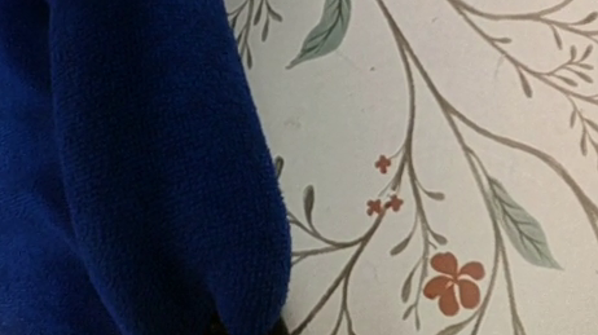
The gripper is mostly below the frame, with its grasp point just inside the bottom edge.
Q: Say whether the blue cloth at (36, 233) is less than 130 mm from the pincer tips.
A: Yes
